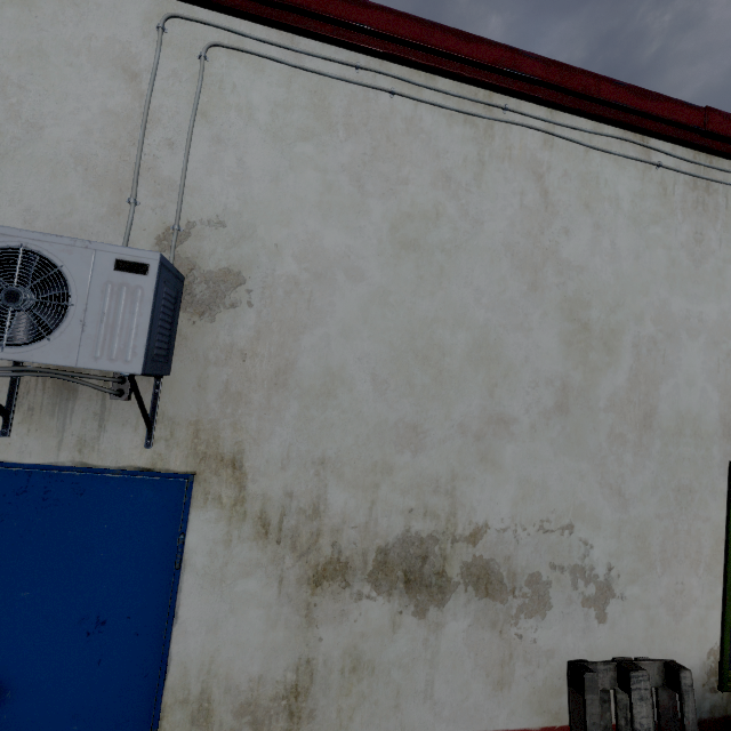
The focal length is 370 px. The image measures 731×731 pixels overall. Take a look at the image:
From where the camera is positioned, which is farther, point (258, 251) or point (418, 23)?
point (418, 23)

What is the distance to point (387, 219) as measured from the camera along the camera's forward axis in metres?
2.24

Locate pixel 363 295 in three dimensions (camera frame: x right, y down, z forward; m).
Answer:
(-0.01, -0.42, 2.19)

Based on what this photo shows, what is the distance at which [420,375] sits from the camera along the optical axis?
2.24 meters

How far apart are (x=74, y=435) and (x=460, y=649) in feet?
8.17

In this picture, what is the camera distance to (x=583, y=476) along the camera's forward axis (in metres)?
2.42

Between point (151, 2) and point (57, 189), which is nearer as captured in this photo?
point (57, 189)

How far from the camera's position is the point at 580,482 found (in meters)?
2.42

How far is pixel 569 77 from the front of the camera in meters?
2.44

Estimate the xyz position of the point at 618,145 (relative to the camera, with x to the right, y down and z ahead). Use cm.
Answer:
(180, -156, 259)

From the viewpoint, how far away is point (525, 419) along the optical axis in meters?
2.36

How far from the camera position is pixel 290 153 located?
84.4 inches

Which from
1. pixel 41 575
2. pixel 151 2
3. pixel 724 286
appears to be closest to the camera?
pixel 41 575

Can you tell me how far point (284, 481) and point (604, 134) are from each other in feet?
10.3

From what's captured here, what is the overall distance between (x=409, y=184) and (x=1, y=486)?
9.11ft

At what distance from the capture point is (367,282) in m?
2.20

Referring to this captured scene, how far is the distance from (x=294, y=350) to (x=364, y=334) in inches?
16.8

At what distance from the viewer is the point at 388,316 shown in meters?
2.21

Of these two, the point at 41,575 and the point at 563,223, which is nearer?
the point at 41,575

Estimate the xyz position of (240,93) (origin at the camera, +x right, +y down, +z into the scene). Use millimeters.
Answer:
(-720, -1568, 2104)

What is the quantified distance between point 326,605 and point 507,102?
11.0 ft

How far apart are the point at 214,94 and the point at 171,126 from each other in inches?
12.1

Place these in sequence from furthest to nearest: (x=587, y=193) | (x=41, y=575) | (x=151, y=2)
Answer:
(x=587, y=193), (x=151, y=2), (x=41, y=575)
